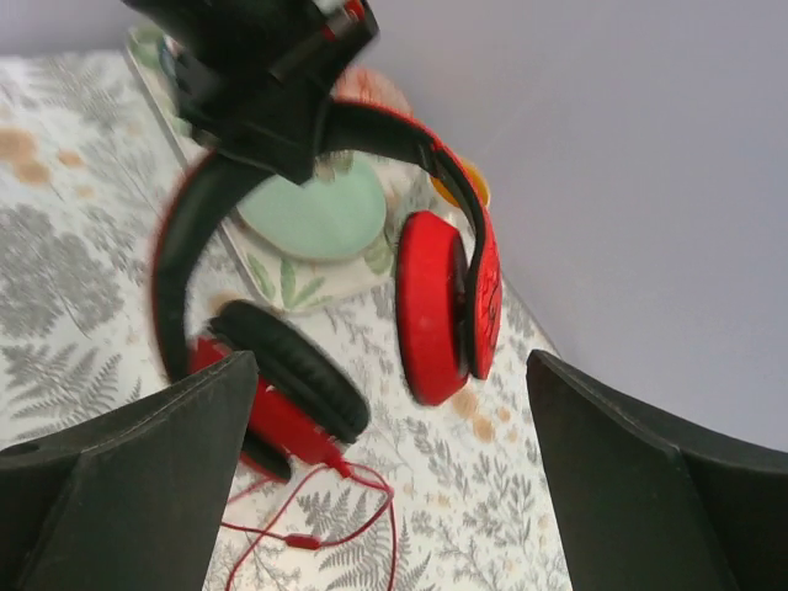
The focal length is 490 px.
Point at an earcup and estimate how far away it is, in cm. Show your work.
Pixel: (431, 255)
Edge pixels: (395, 309), (461, 308)
Size in pixels = sqrt((461 - 395)^2 + (309 - 308)^2) = 66 px
Actual size: about 2.7 cm
Distance = focal length * actual size / size in pixels = 490 * 2.7 / 66 = 20.0 cm
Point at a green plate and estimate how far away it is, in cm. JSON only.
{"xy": [324, 221], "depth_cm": 59.4}
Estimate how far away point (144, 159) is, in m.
0.551
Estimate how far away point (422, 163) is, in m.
0.251
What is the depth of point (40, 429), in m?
0.393
